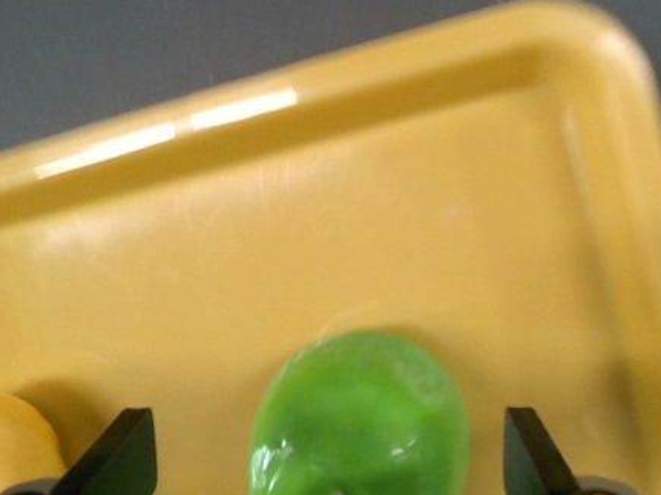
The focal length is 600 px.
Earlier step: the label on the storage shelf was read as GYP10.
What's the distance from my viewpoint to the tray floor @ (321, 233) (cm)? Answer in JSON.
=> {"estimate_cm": 23.7}
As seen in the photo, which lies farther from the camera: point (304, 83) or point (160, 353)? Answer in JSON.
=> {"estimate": "point (160, 353)"}
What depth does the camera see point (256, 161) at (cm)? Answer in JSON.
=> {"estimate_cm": 23.9}
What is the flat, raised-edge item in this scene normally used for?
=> Holding or carrying things
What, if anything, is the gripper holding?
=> Nothing
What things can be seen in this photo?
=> A yellow tray on a dark grey surface, a shiny green rounded object, part of a yellow-orange rounded object, and two dark gripper fingers.
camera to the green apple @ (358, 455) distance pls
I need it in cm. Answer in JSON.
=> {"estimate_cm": 17.8}
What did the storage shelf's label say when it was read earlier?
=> The storage shelf's label said GYP10.
